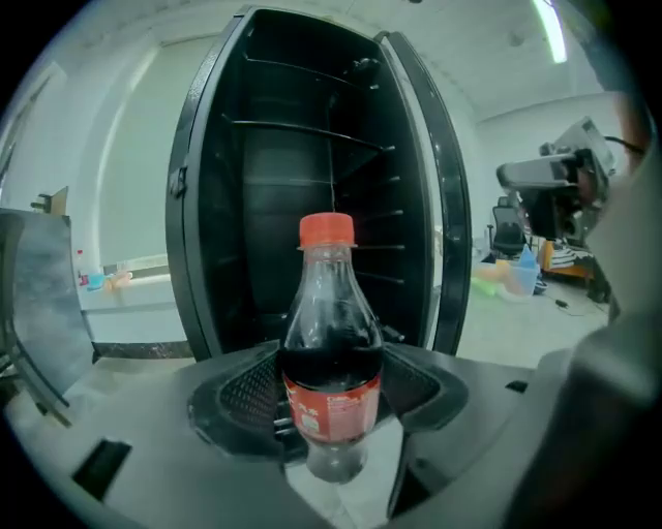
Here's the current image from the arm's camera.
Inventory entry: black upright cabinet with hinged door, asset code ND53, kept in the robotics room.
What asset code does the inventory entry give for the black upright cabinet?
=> ND53
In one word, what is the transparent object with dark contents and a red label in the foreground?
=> Bottle
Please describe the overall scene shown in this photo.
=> A gripper holds a partly filled bottle of dark liquid with a red cap and label in front of an open, black, fridge-like cabinet. The cabinet appears to be empty and has shelves and side rails inside. The surrounding room has pale walls, a light floor and assorted items in the background.
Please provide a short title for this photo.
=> Gripper Holding a Drink Before an Open Cabinet
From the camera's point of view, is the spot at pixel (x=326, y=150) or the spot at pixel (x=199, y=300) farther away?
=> spot at pixel (x=326, y=150)
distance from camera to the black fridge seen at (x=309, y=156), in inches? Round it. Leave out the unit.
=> 17
